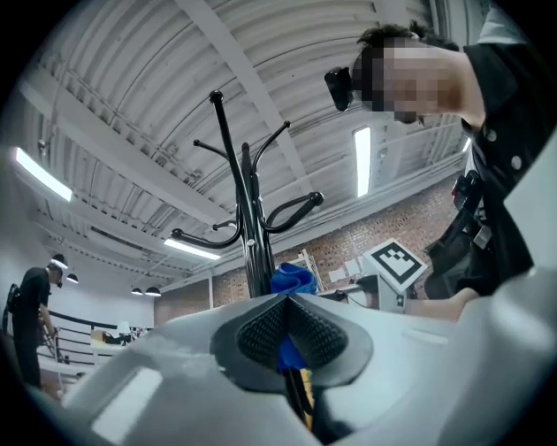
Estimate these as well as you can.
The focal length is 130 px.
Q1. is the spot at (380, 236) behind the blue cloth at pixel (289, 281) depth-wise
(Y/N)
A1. Y.

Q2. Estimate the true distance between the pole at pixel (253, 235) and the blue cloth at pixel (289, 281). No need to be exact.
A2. Around 0.1 meters.

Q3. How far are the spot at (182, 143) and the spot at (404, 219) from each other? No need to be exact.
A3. Around 4.0 meters.

